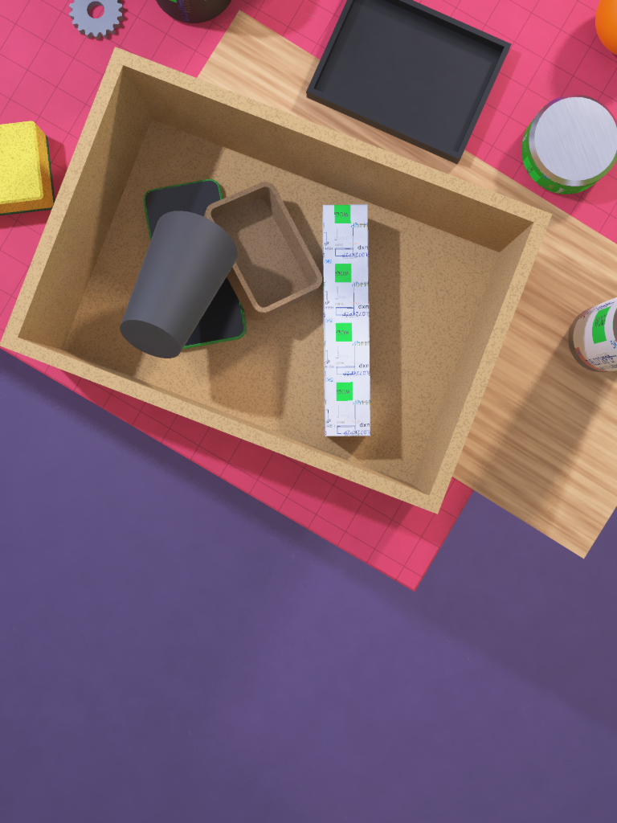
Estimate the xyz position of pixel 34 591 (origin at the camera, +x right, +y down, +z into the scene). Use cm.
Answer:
(-51.8, 34.2, 150.9)

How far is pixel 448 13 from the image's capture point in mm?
768

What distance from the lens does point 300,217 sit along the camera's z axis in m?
0.763

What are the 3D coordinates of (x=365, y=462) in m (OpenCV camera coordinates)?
(0.054, 0.049, 0.761)

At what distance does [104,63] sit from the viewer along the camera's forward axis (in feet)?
2.520

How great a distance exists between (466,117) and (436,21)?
0.313 ft

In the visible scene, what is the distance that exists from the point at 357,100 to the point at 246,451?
0.352 m

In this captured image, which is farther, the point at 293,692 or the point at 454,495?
the point at 293,692

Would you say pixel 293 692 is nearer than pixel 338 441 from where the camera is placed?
No

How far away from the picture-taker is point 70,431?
59.52 inches

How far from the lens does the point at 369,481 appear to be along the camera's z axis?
25.34 inches

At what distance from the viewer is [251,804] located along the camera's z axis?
1505mm

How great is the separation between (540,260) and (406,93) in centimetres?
20.5

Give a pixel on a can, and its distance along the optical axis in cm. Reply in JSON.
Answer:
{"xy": [570, 144], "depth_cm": 73.2}

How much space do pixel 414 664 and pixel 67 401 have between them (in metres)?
0.825

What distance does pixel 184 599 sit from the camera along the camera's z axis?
4.949 ft

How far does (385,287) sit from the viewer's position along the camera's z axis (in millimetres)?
762
